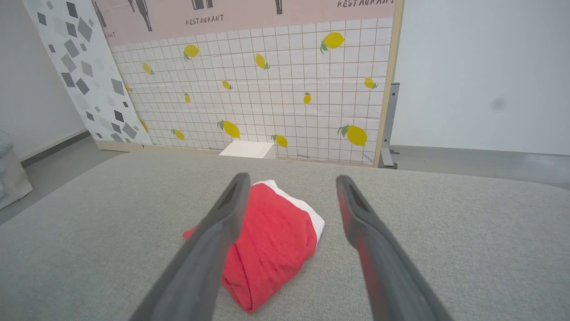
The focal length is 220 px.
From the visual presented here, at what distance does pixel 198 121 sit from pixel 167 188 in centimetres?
75.9

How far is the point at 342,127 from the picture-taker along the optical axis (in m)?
0.900

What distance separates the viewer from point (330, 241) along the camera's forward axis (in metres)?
0.287

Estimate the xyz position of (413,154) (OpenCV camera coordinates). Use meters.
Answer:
(0.615, -0.021, 1.054)

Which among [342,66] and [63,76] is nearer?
[342,66]

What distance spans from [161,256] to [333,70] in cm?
76.3

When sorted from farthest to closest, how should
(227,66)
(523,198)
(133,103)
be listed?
(133,103)
(227,66)
(523,198)

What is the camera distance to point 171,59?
967 millimetres

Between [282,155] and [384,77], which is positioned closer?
[384,77]

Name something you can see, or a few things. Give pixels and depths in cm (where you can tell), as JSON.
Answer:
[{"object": "grey-flecked panel", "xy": [72, 67], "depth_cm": 116.4}, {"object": "pink band", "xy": [250, 18]}]

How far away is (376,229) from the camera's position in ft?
0.247

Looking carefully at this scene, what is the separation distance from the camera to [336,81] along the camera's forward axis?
815 millimetres

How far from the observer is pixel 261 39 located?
32.08 inches

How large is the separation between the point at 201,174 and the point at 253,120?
1.930 ft

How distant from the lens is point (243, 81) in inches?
36.43

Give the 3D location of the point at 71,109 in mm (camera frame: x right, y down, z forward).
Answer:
(-1676, -389, 1647)

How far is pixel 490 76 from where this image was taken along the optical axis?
2.640 ft

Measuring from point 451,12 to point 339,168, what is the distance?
768 mm
